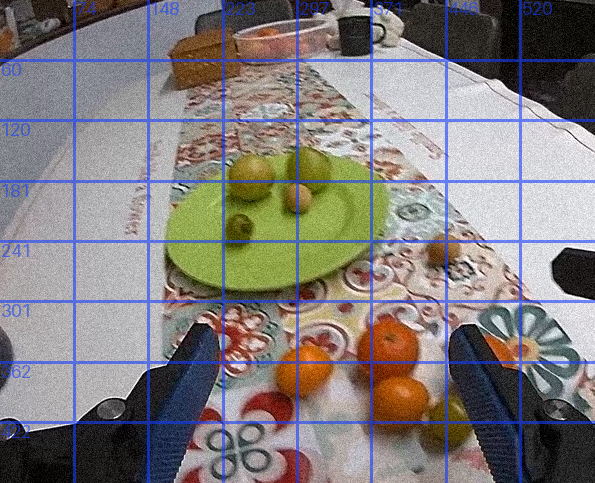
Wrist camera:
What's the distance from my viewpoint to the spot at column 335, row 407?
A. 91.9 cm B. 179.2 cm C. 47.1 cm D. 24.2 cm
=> D
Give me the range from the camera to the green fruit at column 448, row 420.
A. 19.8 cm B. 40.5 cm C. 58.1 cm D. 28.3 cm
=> A
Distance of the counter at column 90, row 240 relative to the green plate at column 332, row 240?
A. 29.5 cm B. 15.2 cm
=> A
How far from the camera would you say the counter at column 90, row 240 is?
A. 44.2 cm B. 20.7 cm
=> A
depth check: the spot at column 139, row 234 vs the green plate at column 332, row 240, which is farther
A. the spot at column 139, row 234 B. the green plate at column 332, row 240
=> A
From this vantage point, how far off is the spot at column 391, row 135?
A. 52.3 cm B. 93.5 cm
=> A
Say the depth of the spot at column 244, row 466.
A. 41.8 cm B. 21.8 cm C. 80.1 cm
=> B
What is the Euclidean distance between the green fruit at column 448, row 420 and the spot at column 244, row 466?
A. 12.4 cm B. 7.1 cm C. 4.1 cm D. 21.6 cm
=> A
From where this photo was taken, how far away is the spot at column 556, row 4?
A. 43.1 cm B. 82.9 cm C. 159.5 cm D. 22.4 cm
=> C
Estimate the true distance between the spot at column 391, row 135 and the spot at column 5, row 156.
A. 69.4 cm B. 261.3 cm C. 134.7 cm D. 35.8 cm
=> C
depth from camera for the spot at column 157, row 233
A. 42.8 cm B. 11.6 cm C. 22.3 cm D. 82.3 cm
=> A
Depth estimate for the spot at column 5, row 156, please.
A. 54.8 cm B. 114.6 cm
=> B
